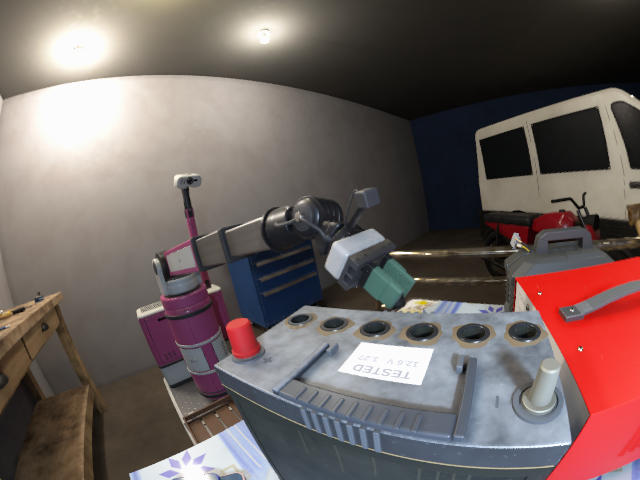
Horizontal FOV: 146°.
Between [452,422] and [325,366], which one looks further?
[325,366]

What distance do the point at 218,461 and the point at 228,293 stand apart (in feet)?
6.958

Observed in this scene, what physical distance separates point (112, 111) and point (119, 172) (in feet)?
1.890

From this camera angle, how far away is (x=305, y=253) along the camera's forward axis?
2289mm

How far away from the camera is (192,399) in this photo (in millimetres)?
954

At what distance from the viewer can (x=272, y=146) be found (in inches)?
102.45

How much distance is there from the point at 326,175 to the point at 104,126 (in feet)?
8.480

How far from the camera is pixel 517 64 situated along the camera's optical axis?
2.122m

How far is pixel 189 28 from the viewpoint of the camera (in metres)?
1.242

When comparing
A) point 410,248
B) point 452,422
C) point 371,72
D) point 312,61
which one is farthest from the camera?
point 410,248

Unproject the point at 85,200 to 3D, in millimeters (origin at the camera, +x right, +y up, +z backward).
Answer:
(-1827, 308, -1338)

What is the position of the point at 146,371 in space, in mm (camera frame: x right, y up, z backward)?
(-1474, -1117, -1575)

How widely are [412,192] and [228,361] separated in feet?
17.191

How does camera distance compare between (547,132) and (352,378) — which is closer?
(352,378)

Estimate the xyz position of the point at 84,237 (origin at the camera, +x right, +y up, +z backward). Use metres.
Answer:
(-1.816, 0.019, -1.337)

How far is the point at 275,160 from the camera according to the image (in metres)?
2.629

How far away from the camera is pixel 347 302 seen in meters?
2.518

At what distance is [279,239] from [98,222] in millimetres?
1924

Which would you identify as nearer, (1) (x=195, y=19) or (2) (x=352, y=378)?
(2) (x=352, y=378)

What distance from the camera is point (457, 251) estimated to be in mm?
753

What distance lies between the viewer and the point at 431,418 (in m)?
0.087

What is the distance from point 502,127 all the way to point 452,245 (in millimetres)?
2123

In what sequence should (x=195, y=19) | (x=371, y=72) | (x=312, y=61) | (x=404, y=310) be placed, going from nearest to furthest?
(x=404, y=310)
(x=195, y=19)
(x=312, y=61)
(x=371, y=72)
